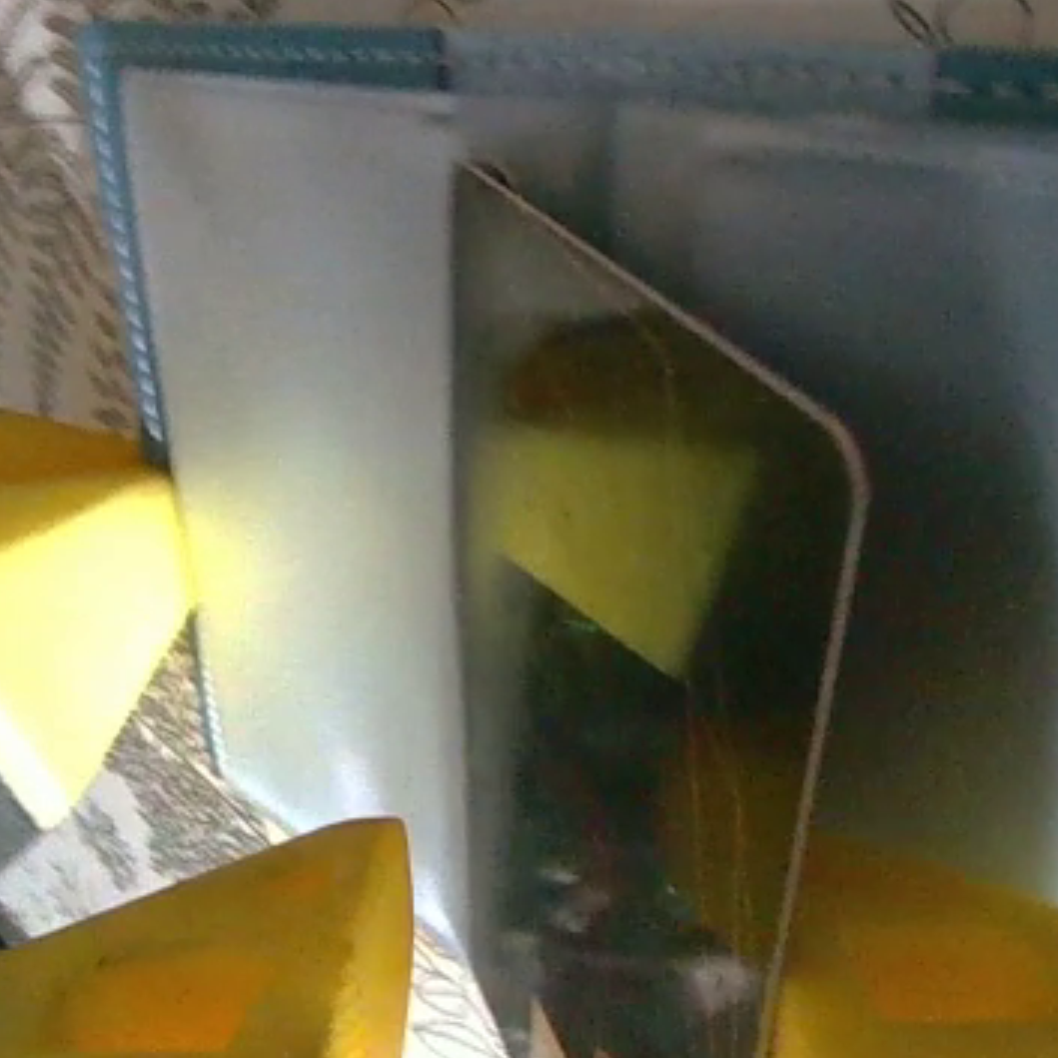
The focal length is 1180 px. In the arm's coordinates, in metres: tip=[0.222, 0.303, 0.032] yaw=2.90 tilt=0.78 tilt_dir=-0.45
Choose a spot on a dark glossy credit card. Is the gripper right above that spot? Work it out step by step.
Dark glossy credit card: pixel (654, 699)
Where the gripper would land: (587, 852)
Error right in the image ~ 0.007 m
Error up in the image ~ 0.017 m
Image right, in the arm's axes = (cos(yaw), sin(yaw)) = (cos(2.90), sin(2.90)) = (-0.971, 0.239)
Image up, in the arm's axes = (-sin(yaw), cos(yaw)) = (-0.239, -0.971)
Move = error right * image right + error up * image up = 0.007 * (-0.971, 0.239) + 0.017 * (-0.239, -0.971) = (-0.011, -0.015) m
New position = tip + move = (0.222, 0.303) + (-0.011, -0.015) = (0.211, 0.288) m
Length of the move = sqrt((-0.011)**2 + (-0.015)**2) = 0.019 m
Lined up (within 0.02 m)? 0.019 < 0.02, so yes
